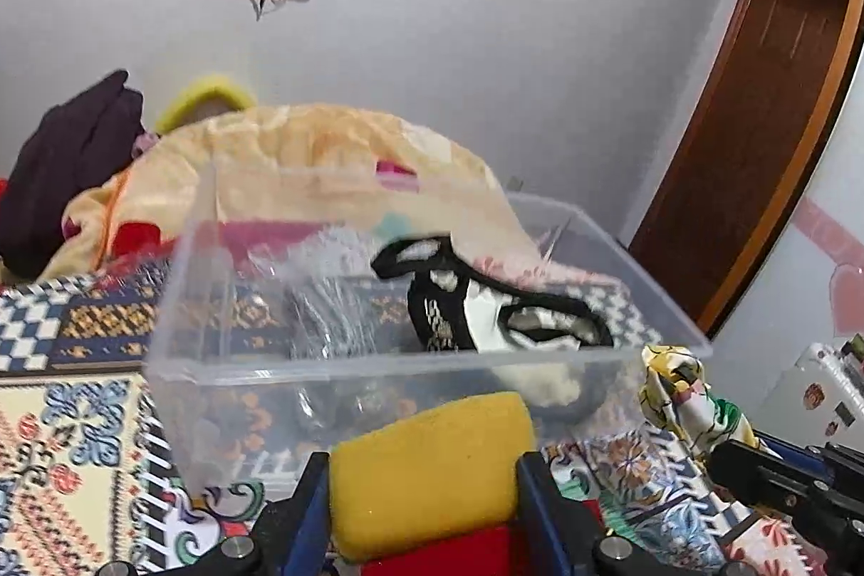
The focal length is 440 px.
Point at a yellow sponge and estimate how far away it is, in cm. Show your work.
Pixel: (429, 476)
Endpoints: (413, 416), (449, 536)
Size in pixels = sqrt((449 - 413)**2 + (536 - 416)**2) = 125 px
Actual size ~ 3.5 cm
Depth = focal length * actual size / size in pixels = 440 * 3.5 / 125 = 12.3 cm
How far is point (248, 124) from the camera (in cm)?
65.3
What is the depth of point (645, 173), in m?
2.053
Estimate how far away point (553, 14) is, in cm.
129.6
